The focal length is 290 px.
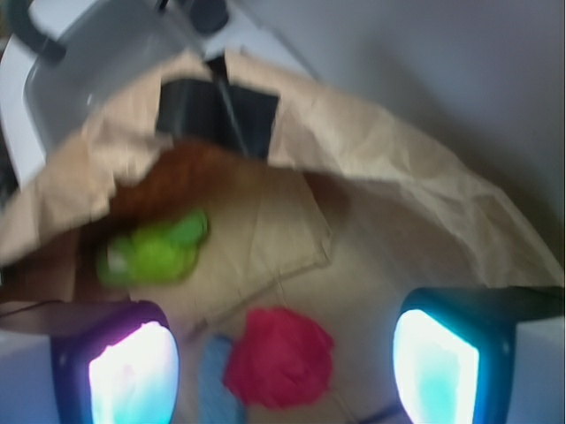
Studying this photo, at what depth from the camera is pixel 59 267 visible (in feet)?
0.464

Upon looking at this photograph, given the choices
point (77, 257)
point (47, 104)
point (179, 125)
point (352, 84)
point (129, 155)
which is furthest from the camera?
point (47, 104)

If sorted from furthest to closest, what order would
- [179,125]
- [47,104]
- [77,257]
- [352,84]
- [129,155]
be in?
[47,104] > [352,84] > [77,257] > [129,155] > [179,125]

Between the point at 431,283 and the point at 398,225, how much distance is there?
36mm

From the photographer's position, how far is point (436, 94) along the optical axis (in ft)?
0.622

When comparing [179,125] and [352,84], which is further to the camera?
[352,84]

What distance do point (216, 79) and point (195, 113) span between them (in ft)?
0.047

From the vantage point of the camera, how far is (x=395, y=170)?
0.269 feet

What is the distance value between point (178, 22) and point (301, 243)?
0.237 meters

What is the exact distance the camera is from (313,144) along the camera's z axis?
9.0 centimetres

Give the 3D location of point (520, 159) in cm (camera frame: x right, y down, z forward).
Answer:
(16.1, -3.6, 17.3)

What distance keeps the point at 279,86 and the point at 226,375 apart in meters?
0.141

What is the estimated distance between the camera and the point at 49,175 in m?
0.106

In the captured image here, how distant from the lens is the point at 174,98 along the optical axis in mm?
87

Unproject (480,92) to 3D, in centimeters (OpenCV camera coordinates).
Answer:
(14.2, -8.3, 18.3)

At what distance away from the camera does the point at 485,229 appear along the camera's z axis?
0.082 meters

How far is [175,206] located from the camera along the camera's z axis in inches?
8.17

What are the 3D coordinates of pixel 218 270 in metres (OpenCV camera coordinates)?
(-0.034, 0.037, 0.198)

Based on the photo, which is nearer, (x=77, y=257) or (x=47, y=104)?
(x=77, y=257)

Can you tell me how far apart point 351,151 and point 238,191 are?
4.95 inches

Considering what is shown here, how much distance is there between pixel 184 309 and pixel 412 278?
0.143 m

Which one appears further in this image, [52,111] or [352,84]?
[52,111]

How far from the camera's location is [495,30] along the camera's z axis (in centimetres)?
18.5
